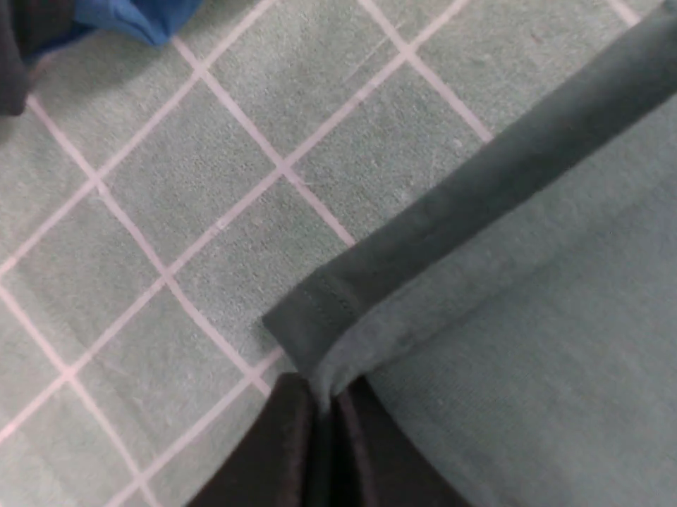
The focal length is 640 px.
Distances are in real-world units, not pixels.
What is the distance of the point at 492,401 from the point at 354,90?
0.313 ft

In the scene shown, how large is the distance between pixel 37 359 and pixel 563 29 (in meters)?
0.187

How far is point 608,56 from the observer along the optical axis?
0.567 ft

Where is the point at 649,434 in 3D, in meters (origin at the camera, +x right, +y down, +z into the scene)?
(0.077, 0.045, 0.162)

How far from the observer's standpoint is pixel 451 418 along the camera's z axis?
168mm

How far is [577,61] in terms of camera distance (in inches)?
6.99

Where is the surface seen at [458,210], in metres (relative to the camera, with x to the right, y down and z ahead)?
(0.033, -0.012, 0.178)

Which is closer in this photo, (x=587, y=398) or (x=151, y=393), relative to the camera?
(x=587, y=398)

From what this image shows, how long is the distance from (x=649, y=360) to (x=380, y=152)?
0.089m

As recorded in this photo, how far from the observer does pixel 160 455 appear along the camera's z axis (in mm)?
195

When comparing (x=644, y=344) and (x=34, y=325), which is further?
(x=34, y=325)

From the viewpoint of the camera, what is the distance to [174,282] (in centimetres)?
19.5

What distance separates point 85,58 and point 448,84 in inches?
4.47

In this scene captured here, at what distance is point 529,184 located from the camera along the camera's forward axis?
6.81 inches

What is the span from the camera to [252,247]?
0.191 m

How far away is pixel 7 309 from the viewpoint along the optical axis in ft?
0.669

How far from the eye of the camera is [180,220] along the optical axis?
0.195m

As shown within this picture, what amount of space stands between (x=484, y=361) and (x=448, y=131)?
0.065 metres

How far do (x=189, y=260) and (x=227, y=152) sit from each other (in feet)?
0.115

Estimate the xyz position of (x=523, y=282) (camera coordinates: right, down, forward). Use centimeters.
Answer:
(4.8, 0.8, 16.7)
